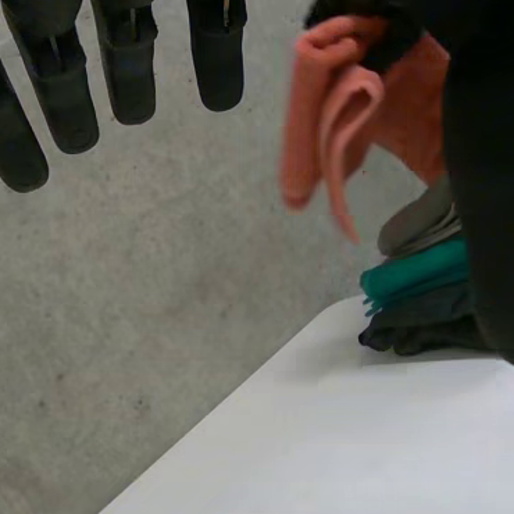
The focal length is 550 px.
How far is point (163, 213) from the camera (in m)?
0.824
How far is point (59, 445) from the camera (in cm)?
65.8
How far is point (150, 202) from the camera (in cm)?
81.3
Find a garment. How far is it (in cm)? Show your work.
Position in the image: (428, 220)
Opposite edges: (409, 205), (430, 246)
Size in pixels = √((430 - 409)² + (246 - 205)²) = 46 px
True size ≈ 5.4 cm
Depth = focal length × true size / size in pixels = 550 × 5.4 / 46 = 64.6 cm
